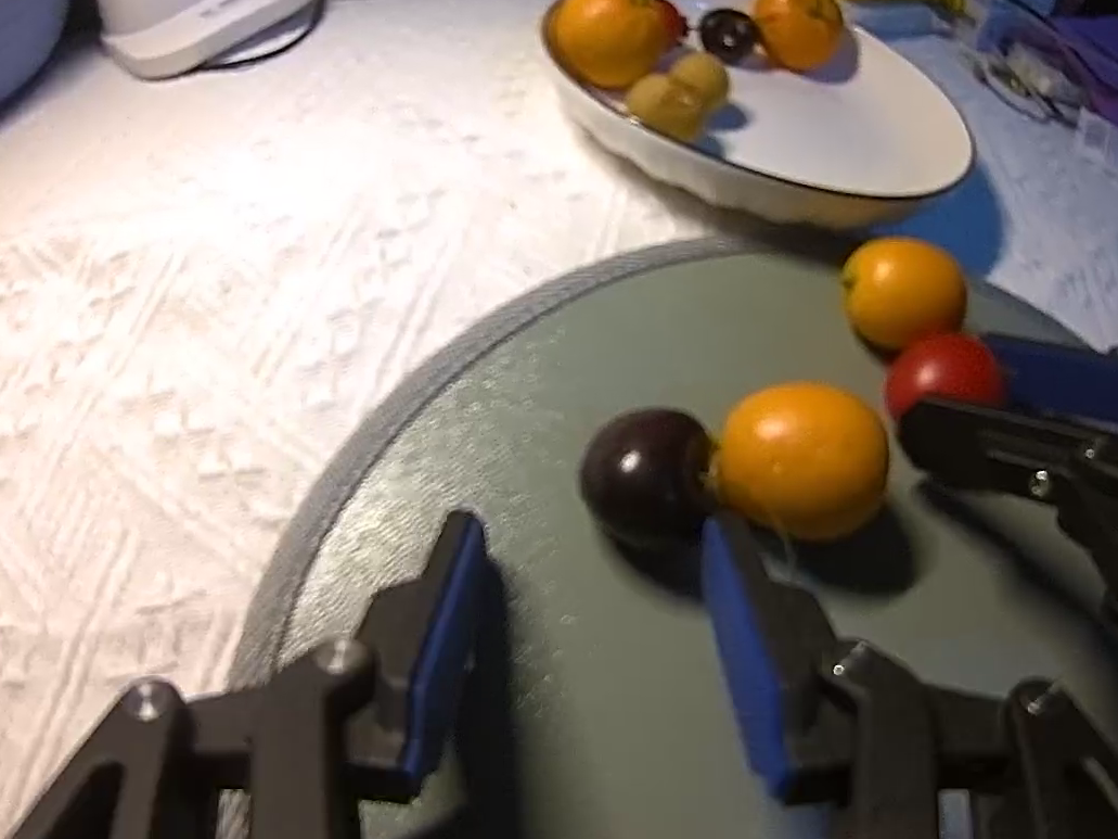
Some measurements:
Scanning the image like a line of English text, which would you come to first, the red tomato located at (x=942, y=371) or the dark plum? the dark plum
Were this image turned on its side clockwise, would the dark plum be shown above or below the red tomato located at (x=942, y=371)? above
